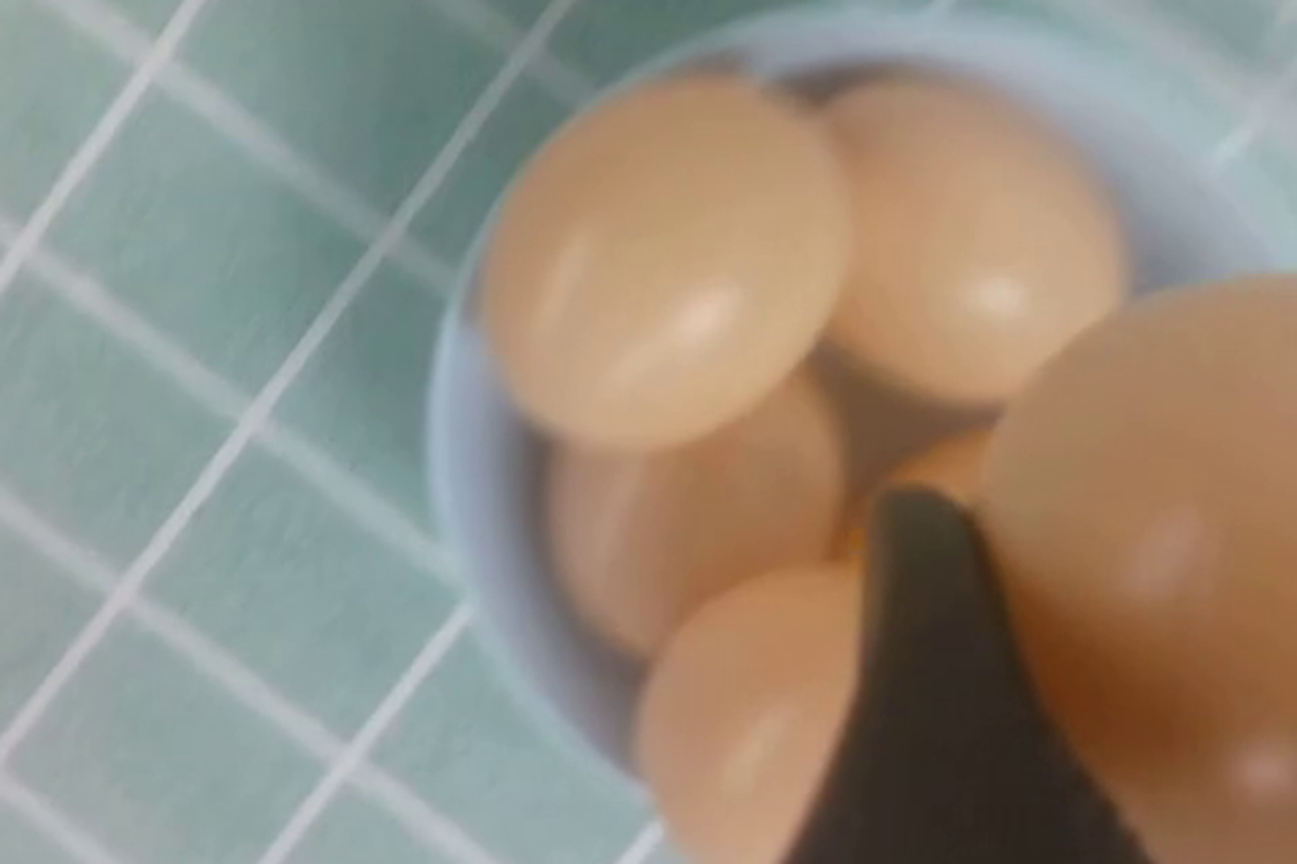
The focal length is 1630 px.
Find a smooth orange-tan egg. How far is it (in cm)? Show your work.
Location: (667, 250)
Edge pixels: (489, 340), (843, 183)
Apparent size = √((843 - 489)² + (340 - 183)²) = 387 px
Real size ≈ 4.9 cm
Depth = focal length · real size / apparent size = 1630 · 4.9 / 387 = 20.6 cm
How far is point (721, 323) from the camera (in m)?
0.199
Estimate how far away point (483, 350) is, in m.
0.229
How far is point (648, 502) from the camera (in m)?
0.228
